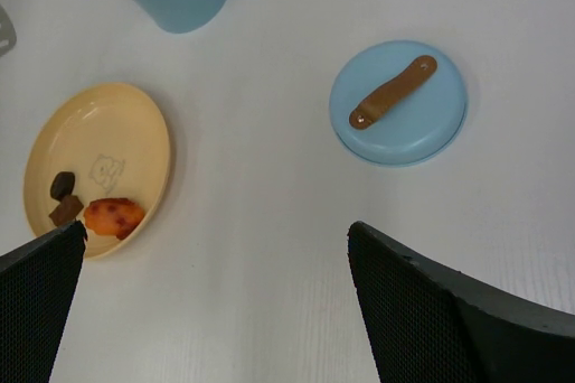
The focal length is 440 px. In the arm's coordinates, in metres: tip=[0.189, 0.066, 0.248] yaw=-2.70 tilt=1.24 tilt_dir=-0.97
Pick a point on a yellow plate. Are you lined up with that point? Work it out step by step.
Yellow plate: at (107, 134)
Going straight down, the gripper lands at: (341, 280)
Offset right in the image ≈ -0.246 m
Offset up in the image ≈ 0.169 m
Image right, in the arm's axes = (cos(yaw), sin(yaw)) = (cos(-2.70), sin(-2.70)) = (-0.904, -0.427)
Image up, in the arm's axes = (-sin(yaw), cos(yaw)) = (0.427, -0.904)
Move = offset right * image right + offset up * image up = -0.246 * (-0.904, -0.427) + 0.169 * (0.427, -0.904) = (0.295, -0.048) m
New position = tip + move = (0.189, 0.066) + (0.295, -0.048) = (0.484, 0.018) m
Length of the move = sqrt(0.295^2 + (-0.048)^2) = 0.299 m
Lined up (within 0.02 m)? 0.299 >= 0.02, so no
